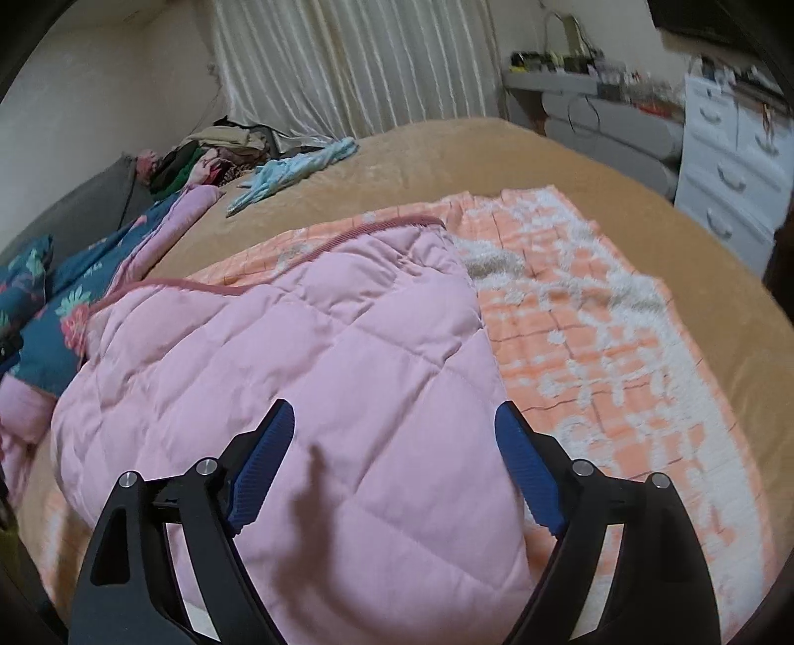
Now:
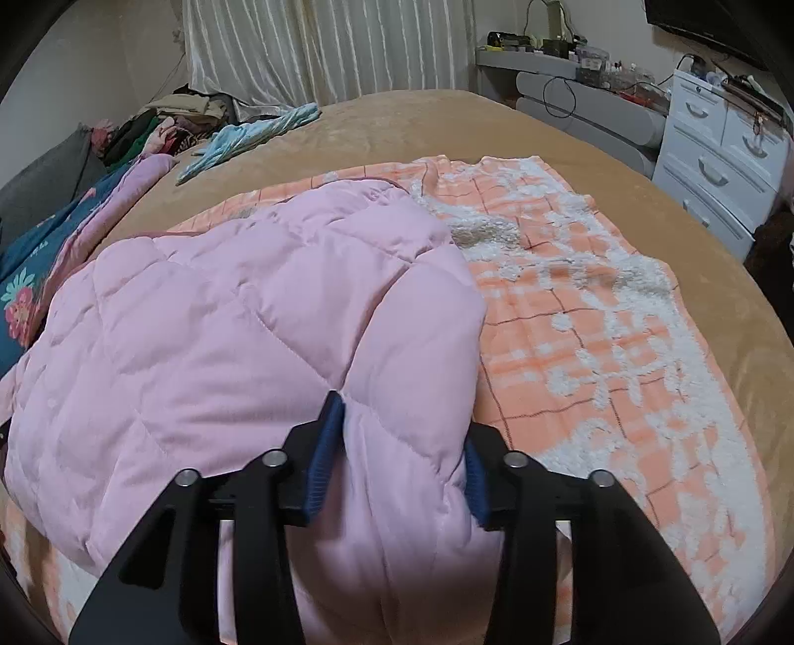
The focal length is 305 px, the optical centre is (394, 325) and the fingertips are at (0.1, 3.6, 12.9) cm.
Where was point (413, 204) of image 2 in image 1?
[437, 243]
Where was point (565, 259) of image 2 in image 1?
[563, 284]
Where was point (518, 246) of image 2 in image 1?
[523, 275]
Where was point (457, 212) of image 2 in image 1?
[475, 247]
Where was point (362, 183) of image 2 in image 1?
[395, 226]
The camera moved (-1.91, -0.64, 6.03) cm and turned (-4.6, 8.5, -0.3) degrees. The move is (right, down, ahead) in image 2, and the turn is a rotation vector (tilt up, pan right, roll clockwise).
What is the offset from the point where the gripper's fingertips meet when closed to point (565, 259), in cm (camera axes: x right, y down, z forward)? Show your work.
Same point in image 1: (563, 284)
Lens distortion: noticeable, but triangulation still works here
Without the rotation = (563, 284) rotated by (4.6, -8.5, 0.3) degrees = (510, 263)
Shift in x = 510 − 565 = -55 px
Pixels from centre = 510 − 394 = 116 px
Depth = (focal length × move right − pixels from centre × move ahead) / shift = (305 × (-1.91) − 116 × 6.03) / (-55) = (-582.55 − 699.48) / (-55) = -1282.03 / (-55) = 23.3 cm
Right of the camera ≈ 15.0 cm
Down from the camera ≈ -5.8 cm
From the fingertips = (right, down, depth) − fingertips = (15.0, -5.8, 23.3) − (0.1, 3.6, 12.9) = (14.9, -9.4, 10.4) cm
Between the fingers? no
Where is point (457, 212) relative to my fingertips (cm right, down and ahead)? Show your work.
Same point in image 1: (475, 247)
Lens distortion: small
Without the rotation = (475, 247) rotated by (4.6, -8.5, 0.3) degrees = (430, 223)
Shift in x = 430 − 457 = -27 px
Pixels from centre = 430 − 394 = 36 px
Depth = (focal length × move right − pixels from centre × move ahead) / shift = (305 × (-1.91) − 36 × 6.03) / (-27) = (-582.55 − 217.08) / (-27) = -799.63 / (-27) = 29.6 cm
Right of the camera ≈ 6.5 cm
Down from the camera ≈ -11.7 cm
From the fingertips = (right, down, depth) − fingertips = (6.5, -11.7, 29.6) − (0.1, 3.6, 12.9) = (6.4, -15.3, 16.7) cm
Between the fingers? no
